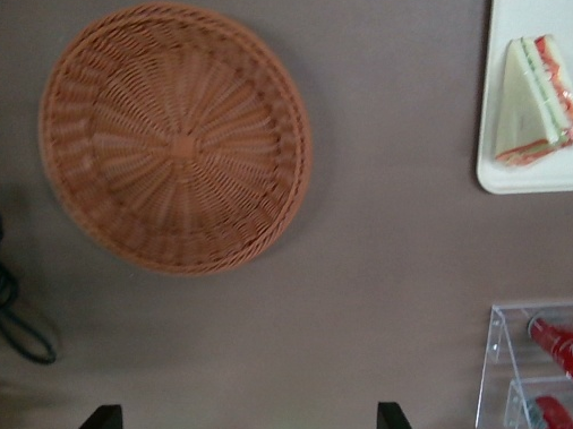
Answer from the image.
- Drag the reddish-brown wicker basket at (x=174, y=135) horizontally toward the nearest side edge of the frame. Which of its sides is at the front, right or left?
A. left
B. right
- A
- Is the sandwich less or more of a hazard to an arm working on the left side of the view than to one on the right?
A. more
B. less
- B
